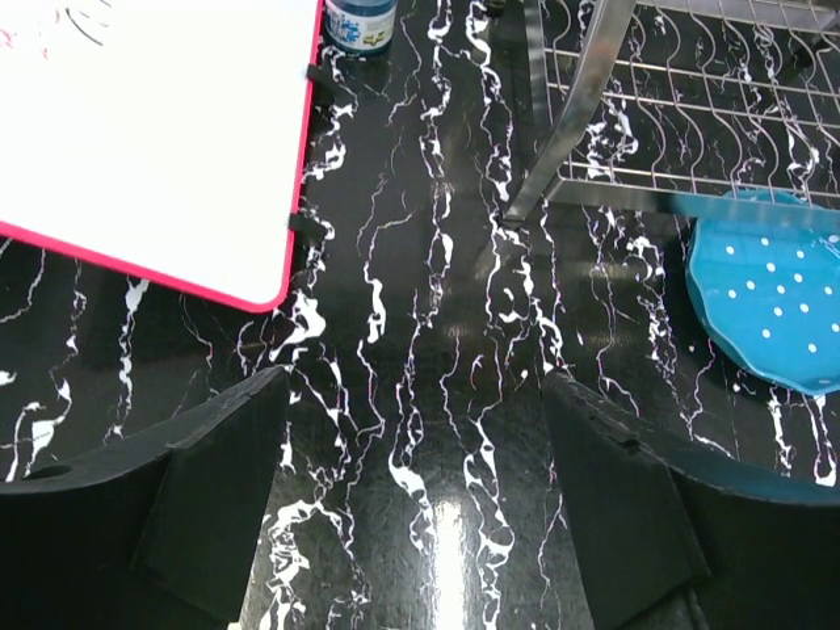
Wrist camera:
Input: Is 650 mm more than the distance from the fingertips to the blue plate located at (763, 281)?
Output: yes
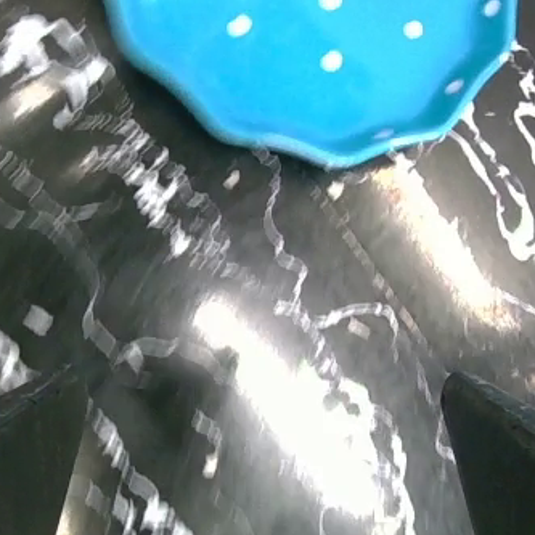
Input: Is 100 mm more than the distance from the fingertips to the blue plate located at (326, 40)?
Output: no
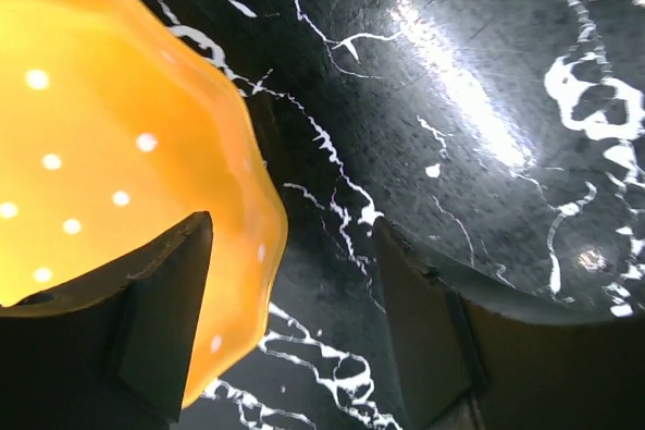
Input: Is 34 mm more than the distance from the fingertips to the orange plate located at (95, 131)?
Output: no
